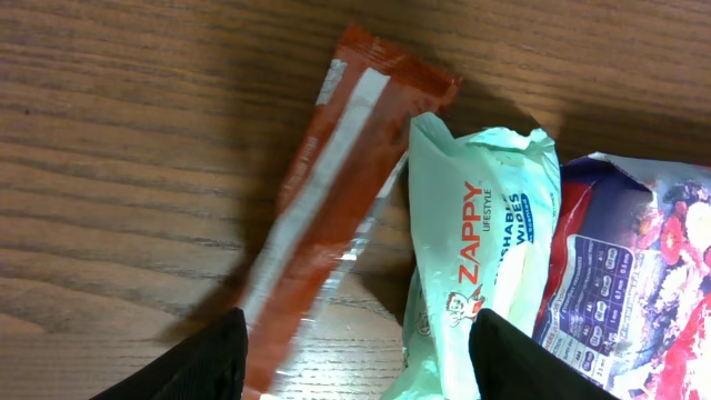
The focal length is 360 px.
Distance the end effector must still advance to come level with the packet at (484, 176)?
0.039m
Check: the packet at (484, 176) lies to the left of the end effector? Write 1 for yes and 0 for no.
0
